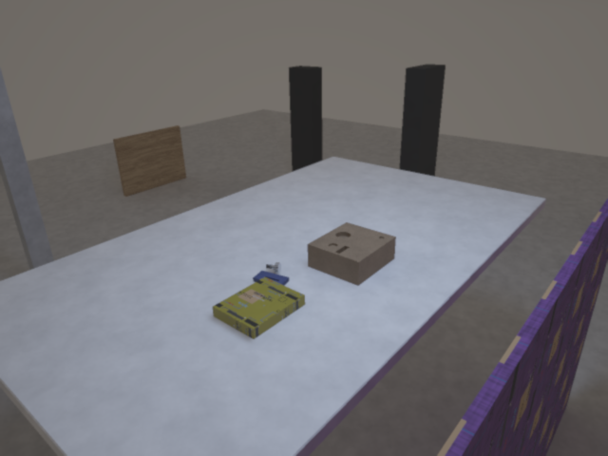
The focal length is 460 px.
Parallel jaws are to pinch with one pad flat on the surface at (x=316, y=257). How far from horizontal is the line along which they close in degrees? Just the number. 0
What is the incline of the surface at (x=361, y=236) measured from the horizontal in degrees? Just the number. 0
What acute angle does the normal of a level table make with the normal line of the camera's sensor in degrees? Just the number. 66
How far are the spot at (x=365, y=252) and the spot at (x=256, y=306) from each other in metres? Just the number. 0.274
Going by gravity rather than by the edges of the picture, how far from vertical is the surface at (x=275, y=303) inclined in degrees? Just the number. 90
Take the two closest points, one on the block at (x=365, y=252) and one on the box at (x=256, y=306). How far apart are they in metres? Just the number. 0.124
